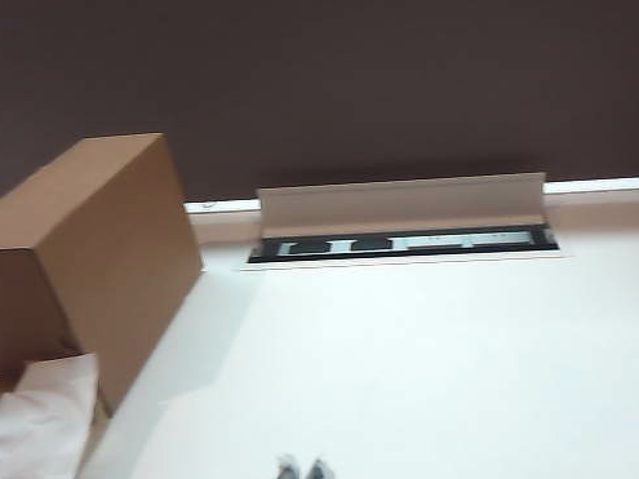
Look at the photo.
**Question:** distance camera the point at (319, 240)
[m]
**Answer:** Around 0.754 meters.

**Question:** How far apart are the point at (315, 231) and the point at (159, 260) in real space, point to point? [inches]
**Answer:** 9.0 inches or so.

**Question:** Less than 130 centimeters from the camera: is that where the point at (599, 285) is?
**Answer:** Yep.

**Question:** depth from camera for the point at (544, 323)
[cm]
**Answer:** It's about 55.5 centimeters away.

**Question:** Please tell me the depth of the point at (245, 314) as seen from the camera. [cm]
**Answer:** Estimated at 63.3 centimeters.

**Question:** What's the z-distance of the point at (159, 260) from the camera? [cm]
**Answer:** It's 61.3 centimeters away.

